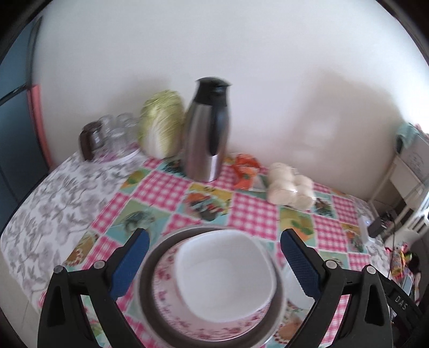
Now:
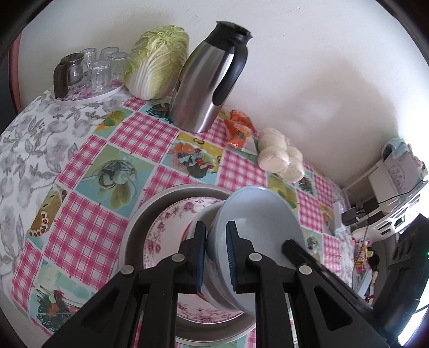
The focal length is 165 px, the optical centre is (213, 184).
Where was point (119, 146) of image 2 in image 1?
[141, 200]
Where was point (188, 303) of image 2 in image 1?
[192, 323]
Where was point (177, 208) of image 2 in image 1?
hidden
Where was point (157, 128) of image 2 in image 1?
[172, 182]
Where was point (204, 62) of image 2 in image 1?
[196, 119]
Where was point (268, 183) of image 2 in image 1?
[280, 216]
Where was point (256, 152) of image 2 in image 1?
[264, 189]
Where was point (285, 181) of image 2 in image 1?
[299, 210]
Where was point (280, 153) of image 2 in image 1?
[285, 185]
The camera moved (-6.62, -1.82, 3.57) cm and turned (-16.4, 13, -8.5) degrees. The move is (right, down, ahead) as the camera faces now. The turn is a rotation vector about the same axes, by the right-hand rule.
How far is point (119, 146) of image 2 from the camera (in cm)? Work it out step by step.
Match in image 1: (141, 200)
Lens distortion: too large to triangulate
Depth by eye ≈ 28.2 cm
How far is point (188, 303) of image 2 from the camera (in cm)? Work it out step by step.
Match in image 1: (192, 323)
Lens distortion: too large to triangulate
Depth by eye ≈ 16.7 cm
